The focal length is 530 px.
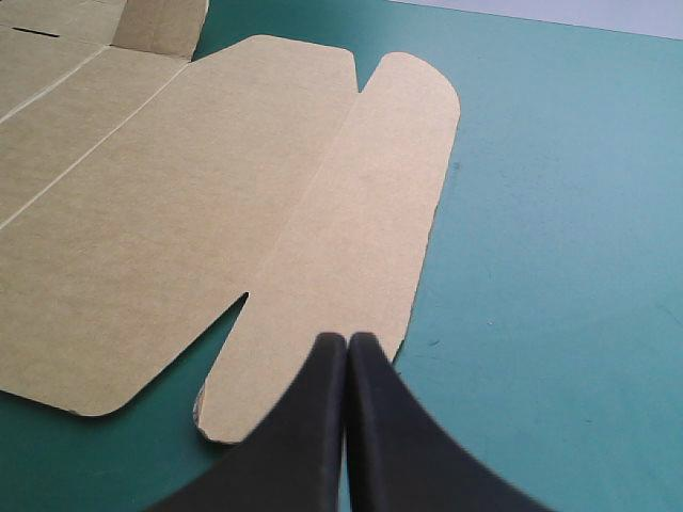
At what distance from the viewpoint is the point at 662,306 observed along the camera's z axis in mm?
345

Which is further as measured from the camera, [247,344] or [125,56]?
[125,56]

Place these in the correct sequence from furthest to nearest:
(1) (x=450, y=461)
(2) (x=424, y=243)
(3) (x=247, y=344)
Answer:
(2) (x=424, y=243)
(3) (x=247, y=344)
(1) (x=450, y=461)

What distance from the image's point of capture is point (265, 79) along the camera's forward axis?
0.538 meters

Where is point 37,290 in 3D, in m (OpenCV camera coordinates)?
(-0.185, 0.036, 0.326)

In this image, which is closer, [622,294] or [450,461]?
[450,461]

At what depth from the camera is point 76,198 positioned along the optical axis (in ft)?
1.275

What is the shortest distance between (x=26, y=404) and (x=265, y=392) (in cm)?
12.1

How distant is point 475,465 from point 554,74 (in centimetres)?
58.9

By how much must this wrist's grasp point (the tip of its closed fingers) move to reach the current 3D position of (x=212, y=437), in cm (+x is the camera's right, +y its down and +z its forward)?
(-6.5, 7.1, 14.2)

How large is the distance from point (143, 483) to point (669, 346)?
30.4 cm

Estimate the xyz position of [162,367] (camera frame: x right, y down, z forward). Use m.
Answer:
(-0.098, 0.075, 0.292)

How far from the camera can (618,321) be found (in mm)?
333

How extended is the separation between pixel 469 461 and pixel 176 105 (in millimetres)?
475

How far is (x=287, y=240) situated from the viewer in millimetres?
370

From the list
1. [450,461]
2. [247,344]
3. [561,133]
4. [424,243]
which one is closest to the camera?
[450,461]

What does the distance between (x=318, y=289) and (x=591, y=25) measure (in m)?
0.574

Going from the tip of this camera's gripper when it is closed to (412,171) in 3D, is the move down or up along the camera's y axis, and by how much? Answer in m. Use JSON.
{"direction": "up", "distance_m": 0.082}

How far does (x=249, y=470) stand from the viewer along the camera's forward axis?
0.068m

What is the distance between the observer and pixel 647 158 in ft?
1.534

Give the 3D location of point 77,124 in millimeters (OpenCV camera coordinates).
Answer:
(-226, -92, 458)

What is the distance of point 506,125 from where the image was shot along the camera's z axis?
0.498 m

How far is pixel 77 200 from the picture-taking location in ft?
1.273

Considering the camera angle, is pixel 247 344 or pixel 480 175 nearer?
pixel 247 344

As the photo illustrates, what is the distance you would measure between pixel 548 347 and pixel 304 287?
0.152 metres

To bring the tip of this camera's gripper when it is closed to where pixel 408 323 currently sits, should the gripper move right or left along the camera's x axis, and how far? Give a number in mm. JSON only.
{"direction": "right", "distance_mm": 40}

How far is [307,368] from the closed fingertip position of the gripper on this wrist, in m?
0.025
